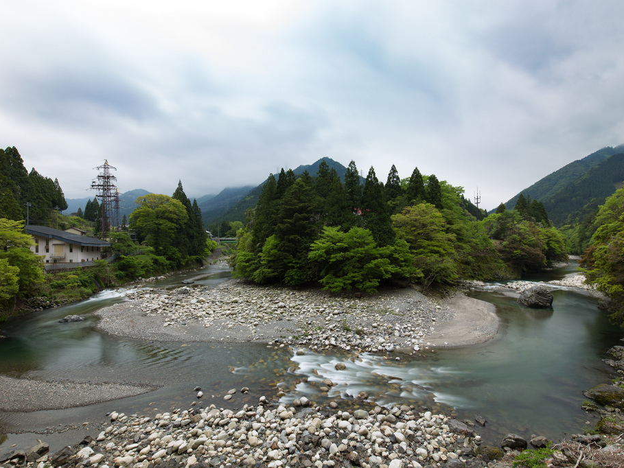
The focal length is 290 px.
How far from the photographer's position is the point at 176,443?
6.60 metres

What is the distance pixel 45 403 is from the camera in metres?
8.83

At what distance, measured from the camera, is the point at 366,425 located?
24.4ft

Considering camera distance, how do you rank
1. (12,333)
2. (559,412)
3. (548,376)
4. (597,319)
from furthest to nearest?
(597,319)
(12,333)
(548,376)
(559,412)

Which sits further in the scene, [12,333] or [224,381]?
[12,333]

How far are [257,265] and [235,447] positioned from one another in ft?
70.9

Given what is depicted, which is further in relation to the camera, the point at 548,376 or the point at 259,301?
the point at 259,301

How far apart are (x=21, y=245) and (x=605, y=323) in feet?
129

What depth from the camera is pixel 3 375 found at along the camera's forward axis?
34.5 feet

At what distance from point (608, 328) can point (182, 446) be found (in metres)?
22.5

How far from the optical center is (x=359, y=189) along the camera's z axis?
25394 mm

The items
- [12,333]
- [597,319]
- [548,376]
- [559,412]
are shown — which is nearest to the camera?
[559,412]

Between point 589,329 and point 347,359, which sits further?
point 589,329

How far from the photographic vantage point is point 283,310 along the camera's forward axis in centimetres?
1888

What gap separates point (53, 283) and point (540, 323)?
36.8 meters

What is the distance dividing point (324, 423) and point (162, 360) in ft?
26.4

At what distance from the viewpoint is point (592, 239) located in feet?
63.2

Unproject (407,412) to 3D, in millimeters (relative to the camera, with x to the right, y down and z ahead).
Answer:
(2701, 5063, 8176)

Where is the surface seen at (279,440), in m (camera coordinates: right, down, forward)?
(-0.79, 4.95, 6.81)

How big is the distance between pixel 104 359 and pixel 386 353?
40.3 ft

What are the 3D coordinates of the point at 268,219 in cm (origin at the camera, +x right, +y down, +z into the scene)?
(-447, -148, 2879)

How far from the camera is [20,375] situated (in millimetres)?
10606

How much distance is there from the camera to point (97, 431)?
295 inches
